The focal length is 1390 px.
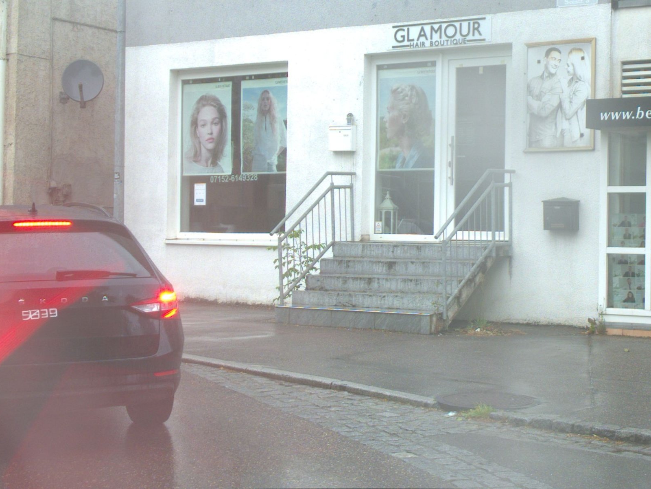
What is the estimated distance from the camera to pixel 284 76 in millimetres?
18615

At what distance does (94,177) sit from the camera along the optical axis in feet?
76.1

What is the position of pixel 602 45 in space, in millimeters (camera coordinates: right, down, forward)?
(3145, -2240, 15764)

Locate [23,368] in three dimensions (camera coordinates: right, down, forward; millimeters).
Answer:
(-1753, 715, 8117)

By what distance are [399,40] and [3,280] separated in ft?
33.2

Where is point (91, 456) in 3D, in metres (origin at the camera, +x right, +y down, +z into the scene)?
(-1.38, 1.23, 8.22)

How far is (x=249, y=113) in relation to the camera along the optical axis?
22.2 m

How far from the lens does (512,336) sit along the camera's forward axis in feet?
50.0

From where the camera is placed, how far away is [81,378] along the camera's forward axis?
820 centimetres

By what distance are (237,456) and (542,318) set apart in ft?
27.9

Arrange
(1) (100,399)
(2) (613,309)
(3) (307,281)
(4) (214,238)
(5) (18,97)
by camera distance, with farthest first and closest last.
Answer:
1. (5) (18,97)
2. (4) (214,238)
3. (3) (307,281)
4. (2) (613,309)
5. (1) (100,399)

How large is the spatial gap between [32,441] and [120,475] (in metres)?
0.55

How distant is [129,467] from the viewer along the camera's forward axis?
8.17 meters

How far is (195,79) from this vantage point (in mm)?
19714

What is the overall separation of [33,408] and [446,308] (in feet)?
25.0

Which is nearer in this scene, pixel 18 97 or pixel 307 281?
pixel 307 281

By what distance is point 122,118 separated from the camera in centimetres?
2381

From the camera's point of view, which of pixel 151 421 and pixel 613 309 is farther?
pixel 613 309

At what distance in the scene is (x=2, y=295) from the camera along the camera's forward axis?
8.11 m

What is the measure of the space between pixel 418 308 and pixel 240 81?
514 cm

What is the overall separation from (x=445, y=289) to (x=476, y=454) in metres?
7.06

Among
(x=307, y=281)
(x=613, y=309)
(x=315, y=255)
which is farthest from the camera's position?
(x=315, y=255)

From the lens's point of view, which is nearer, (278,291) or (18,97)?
(278,291)
